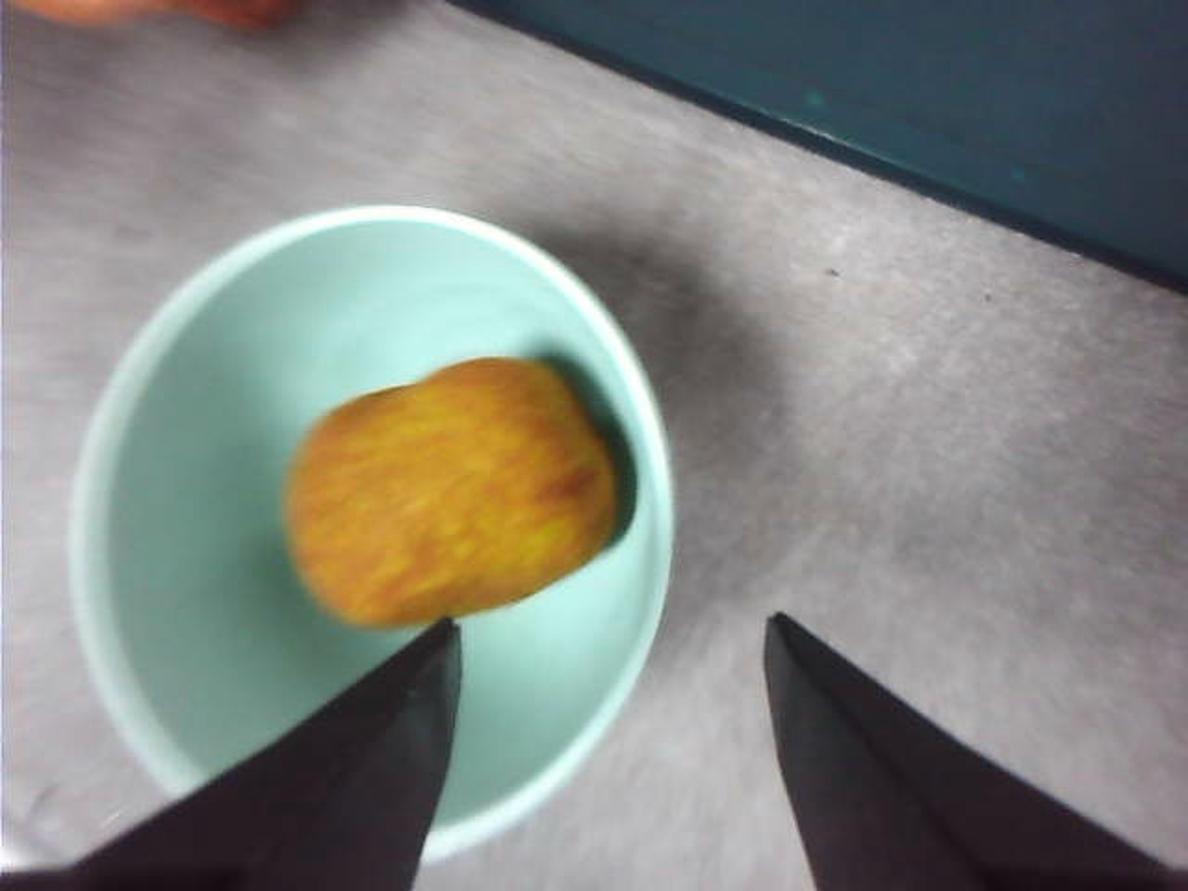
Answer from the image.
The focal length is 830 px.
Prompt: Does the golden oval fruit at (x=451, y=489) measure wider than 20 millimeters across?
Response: yep

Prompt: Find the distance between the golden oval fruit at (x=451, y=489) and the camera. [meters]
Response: 0.162

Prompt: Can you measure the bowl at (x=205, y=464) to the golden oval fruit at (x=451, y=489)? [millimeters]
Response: 65

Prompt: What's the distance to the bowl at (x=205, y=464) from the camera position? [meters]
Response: 0.188

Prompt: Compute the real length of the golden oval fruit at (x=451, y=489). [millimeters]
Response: 69

